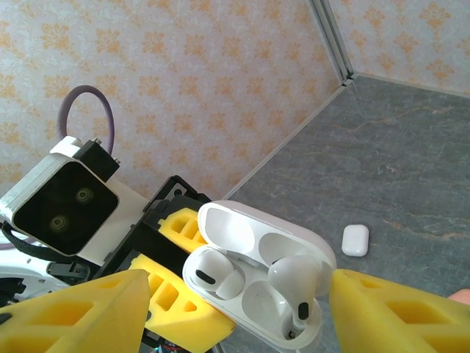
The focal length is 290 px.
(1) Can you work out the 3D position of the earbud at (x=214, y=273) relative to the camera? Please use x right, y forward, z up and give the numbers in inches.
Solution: (-0.3, 4.3, -1.5)
